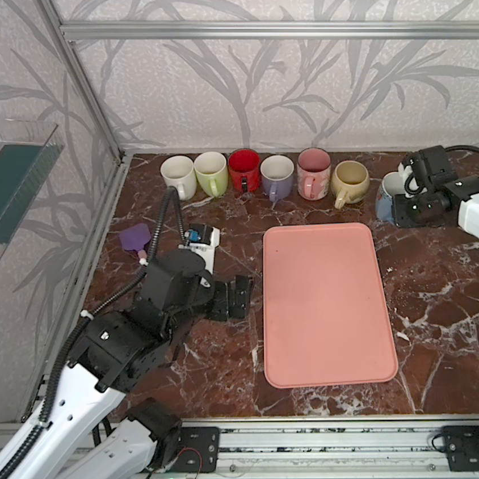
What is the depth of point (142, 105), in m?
1.152
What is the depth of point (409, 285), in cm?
97.0
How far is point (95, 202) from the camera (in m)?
1.169
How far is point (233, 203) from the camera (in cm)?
112.6
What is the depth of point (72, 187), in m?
1.061
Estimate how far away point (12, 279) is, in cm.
84.3
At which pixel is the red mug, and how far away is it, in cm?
(244, 164), 109.8 cm
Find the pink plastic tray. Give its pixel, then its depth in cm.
(324, 302), 93.2 cm
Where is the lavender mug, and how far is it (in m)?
(277, 171), 1.123 m
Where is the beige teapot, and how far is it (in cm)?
(349, 179), 110.8 cm
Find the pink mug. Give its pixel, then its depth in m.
(313, 170), 1.031 m
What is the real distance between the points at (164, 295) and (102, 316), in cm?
8.5
